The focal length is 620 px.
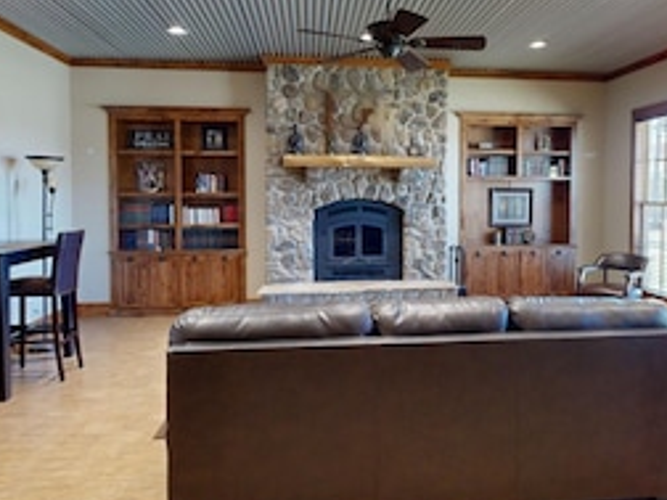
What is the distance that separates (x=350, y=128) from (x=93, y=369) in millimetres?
3702

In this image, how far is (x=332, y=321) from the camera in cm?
255

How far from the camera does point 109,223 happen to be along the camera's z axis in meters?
7.27

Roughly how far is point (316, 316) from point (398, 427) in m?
0.56

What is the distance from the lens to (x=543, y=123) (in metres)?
7.38

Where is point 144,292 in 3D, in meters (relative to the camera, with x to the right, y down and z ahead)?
(-2.11, 0.46, 7.32)

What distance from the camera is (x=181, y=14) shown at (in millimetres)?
5191

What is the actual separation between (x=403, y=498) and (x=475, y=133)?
566 cm

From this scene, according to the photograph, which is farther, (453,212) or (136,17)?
(453,212)

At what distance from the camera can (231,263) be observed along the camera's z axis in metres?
7.32

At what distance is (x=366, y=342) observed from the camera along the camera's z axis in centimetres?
249

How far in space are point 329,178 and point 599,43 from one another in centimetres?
322

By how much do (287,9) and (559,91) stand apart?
403cm

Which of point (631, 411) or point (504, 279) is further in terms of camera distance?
point (504, 279)

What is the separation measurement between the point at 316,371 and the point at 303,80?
5108 mm

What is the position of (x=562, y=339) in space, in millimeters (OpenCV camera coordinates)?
(976, 372, 2557)

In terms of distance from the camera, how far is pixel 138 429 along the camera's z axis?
12.6ft

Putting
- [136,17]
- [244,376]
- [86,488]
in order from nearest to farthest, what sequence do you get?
[244,376] → [86,488] → [136,17]

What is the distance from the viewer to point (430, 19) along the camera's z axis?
521 centimetres

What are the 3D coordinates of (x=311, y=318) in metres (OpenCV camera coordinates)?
(-0.07, 0.27, 2.55)

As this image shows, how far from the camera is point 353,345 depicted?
2.47 m

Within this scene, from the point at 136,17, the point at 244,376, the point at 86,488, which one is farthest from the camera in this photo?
the point at 136,17
